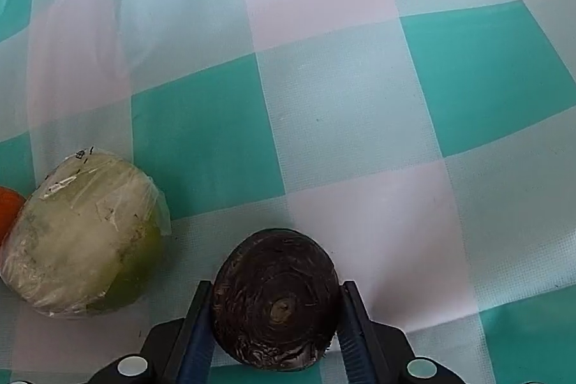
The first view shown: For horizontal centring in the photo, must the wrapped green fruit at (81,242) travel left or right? right
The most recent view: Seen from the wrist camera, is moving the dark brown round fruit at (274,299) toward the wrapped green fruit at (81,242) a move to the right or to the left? left
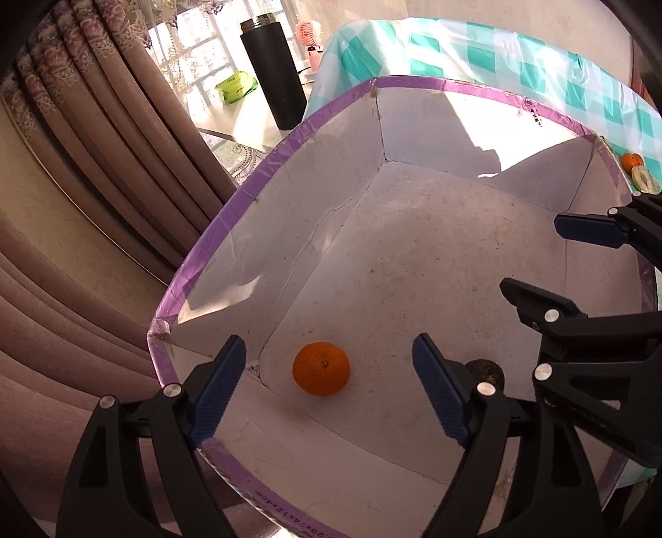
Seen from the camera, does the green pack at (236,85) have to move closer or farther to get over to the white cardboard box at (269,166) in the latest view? closer
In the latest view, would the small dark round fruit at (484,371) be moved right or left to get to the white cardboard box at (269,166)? left
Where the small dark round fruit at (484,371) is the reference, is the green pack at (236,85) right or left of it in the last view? left
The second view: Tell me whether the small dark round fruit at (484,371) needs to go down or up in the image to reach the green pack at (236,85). up
